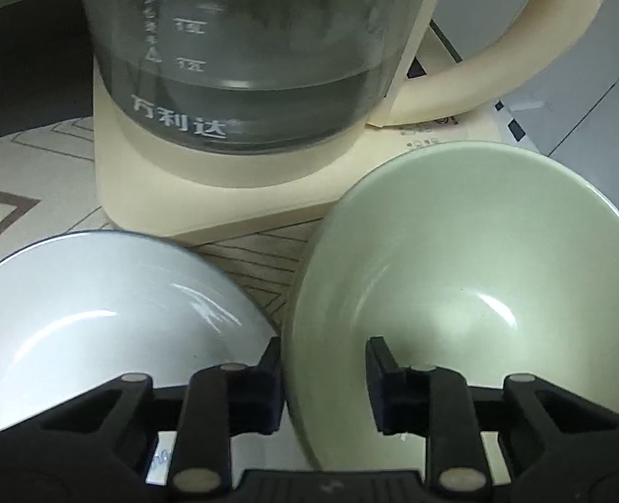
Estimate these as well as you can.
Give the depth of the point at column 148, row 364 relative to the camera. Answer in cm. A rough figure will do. about 19 cm
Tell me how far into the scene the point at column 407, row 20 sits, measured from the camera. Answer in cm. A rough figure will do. about 16 cm
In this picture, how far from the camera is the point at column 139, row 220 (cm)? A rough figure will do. about 20 cm
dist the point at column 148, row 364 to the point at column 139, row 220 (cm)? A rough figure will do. about 7 cm
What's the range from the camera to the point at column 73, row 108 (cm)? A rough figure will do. about 24 cm
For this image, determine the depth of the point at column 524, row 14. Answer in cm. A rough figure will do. about 16 cm
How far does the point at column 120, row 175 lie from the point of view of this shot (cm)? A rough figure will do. about 21 cm
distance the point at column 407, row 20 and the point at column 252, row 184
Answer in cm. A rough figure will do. about 10 cm
